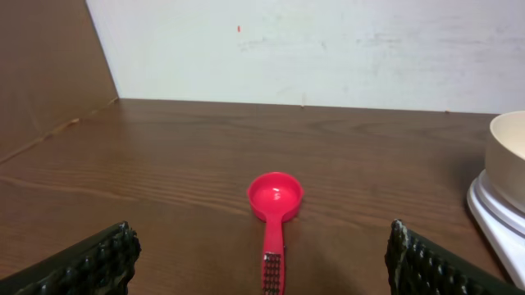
<question>To push the scale at (x=500, y=218) aside, should the gripper travel along the left or right part of the frame?</question>
<answer>Right.</answer>
<question>Is it true that the part of the scale at (x=500, y=218) is anywhere but the right half of the image?</question>
<answer>No.</answer>
